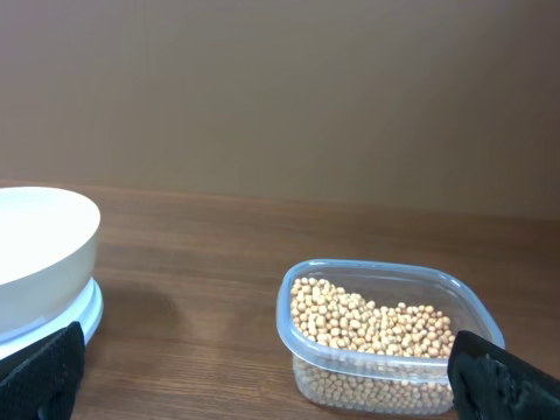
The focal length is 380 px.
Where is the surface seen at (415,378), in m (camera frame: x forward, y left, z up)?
(0.240, -0.085, -0.106)

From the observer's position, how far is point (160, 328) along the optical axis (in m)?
0.350

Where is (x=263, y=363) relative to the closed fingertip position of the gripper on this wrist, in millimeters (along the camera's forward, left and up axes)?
(230, 12, -97)

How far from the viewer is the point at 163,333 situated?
1.133ft

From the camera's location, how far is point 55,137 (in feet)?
1.967

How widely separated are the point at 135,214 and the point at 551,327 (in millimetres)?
529

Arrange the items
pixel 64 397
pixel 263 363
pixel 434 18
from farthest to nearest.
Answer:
pixel 434 18
pixel 263 363
pixel 64 397

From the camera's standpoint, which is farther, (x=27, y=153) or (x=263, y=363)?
(x=27, y=153)

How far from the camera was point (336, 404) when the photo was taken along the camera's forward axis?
0.278 metres

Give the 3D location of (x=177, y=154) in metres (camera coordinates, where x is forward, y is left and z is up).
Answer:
(0.607, 0.165, 0.090)

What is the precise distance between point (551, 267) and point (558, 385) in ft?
1.750

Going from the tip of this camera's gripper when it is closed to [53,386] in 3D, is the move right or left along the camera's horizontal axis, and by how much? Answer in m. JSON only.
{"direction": "left", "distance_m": 0.046}

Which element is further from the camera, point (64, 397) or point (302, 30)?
point (302, 30)

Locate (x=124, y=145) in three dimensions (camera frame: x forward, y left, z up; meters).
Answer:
(0.602, 0.252, 0.105)

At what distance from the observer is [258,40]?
527mm

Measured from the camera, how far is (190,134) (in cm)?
59.1

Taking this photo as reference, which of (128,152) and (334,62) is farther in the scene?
(128,152)

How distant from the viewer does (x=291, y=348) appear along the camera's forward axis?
10.09 inches

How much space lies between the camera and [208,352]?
329 millimetres

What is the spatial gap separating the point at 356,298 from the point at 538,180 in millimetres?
453

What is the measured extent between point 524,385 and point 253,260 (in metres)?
0.405

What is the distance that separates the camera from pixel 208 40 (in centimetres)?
52.9

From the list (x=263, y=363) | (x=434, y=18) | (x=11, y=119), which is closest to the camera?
(x=263, y=363)

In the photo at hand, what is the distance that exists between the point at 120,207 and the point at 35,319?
0.318 m

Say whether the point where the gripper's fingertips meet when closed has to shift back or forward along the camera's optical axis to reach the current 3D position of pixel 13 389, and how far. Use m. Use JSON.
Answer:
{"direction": "back", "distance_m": 0.028}

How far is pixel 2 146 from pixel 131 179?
218 mm

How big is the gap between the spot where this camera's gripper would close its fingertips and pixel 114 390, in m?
0.253
